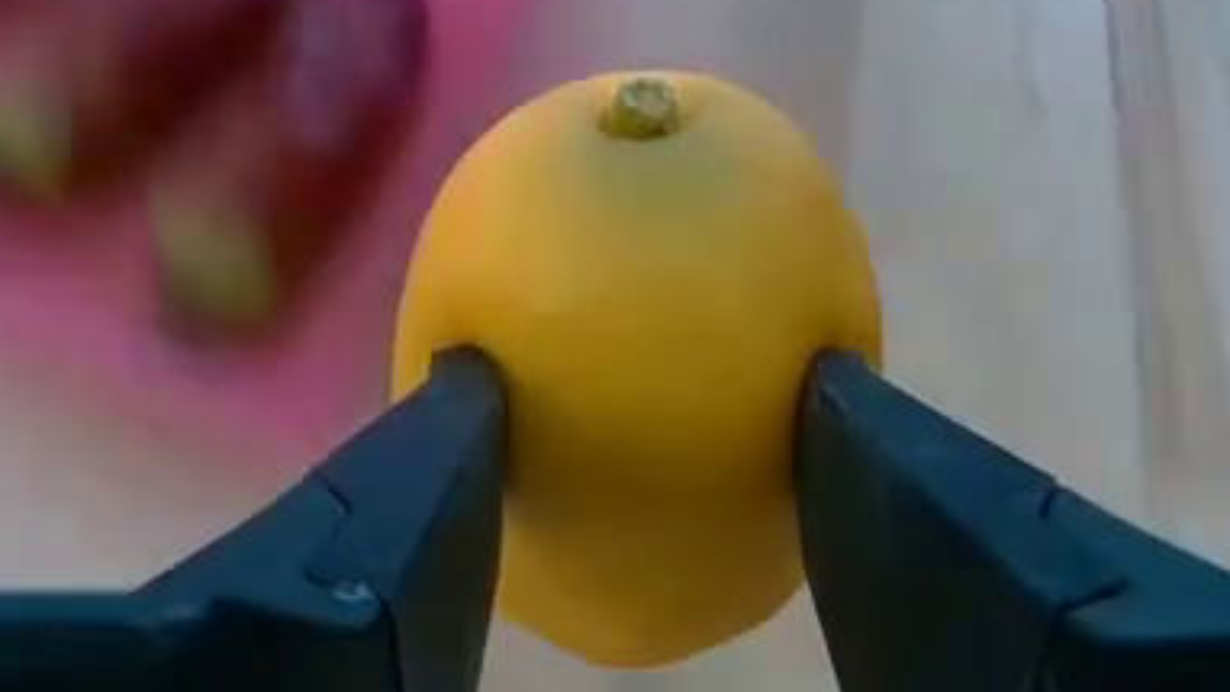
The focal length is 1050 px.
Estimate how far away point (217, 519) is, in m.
0.248
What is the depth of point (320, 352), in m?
0.270
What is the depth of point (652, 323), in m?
0.098
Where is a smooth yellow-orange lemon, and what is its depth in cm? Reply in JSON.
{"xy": [639, 255], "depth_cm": 9.9}
